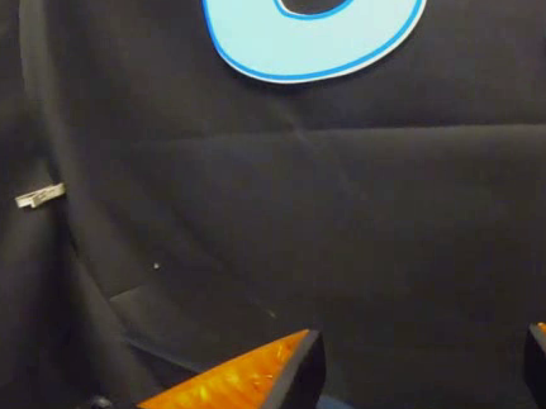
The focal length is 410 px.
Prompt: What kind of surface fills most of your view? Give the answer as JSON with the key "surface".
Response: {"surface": "creased black cloth"}

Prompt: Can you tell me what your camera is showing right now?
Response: I see a creased black sheet with part of a light-blue, blue-edged shape at the top, a small pale clip-like object on the left, and shiny orange and dark parts along the bottom.

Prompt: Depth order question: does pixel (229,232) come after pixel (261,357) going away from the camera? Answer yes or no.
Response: Yes

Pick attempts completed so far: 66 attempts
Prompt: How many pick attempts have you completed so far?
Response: I have completed 66 pick attempts so far.

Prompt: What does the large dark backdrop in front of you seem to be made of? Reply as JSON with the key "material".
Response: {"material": "fabric"}

